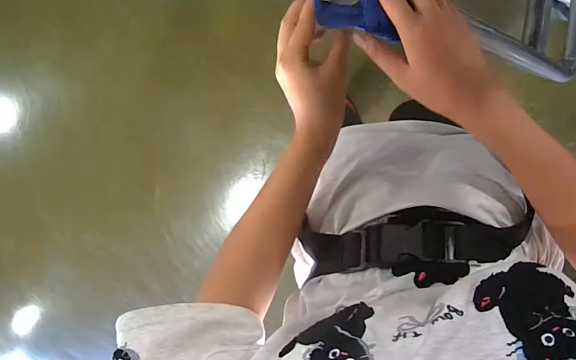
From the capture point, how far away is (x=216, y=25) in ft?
3.580

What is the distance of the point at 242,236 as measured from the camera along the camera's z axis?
0.331 meters

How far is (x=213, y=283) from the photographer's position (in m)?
0.337

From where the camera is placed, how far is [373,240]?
12.23 inches

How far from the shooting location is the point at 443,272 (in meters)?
0.263

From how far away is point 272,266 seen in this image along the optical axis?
1.124 feet

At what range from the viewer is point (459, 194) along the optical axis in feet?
0.988

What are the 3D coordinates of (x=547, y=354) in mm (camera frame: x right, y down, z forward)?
(132, 99, 153)

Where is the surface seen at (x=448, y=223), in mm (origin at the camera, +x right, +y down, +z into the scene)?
(134, 39, 300)

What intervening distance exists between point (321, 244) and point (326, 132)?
0.105 meters

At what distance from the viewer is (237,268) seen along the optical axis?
0.330 metres

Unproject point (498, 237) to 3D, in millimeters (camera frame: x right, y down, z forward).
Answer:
(179, 54, 290)

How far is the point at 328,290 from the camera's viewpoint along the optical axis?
31.6cm
